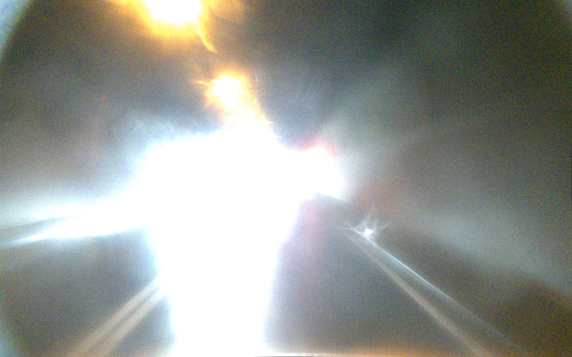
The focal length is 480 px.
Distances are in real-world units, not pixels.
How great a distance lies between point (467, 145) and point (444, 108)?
1.23m

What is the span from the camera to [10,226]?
39.0ft

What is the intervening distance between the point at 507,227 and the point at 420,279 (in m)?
1.59

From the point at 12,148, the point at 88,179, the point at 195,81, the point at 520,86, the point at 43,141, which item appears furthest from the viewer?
the point at 195,81

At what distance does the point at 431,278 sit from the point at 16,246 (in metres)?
7.98

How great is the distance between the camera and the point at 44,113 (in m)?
12.7

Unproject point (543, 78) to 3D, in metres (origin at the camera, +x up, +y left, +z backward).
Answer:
(1.24, -3.37, -6.41)

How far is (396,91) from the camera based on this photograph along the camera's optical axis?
1362 centimetres

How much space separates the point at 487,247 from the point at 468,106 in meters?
2.63

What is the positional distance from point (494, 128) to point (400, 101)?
18.3ft

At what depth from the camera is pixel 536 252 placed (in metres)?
6.38

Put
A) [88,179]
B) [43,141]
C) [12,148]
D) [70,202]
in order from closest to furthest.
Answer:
[12,148] < [43,141] < [70,202] < [88,179]

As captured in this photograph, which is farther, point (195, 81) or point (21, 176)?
point (195, 81)

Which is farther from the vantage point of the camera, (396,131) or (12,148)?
(396,131)

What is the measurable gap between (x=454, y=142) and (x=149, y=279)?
611 centimetres

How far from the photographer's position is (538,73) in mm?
6514

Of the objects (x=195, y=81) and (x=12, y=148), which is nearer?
(x=12, y=148)

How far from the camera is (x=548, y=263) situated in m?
6.08

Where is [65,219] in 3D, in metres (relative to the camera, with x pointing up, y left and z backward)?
(-1.25, 6.74, -14.43)

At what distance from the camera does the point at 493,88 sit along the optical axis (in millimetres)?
7846

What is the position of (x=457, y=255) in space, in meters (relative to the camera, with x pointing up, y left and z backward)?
(-1.31, -2.87, -8.28)

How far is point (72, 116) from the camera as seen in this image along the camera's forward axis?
15505mm

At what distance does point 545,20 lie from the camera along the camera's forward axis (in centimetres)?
117
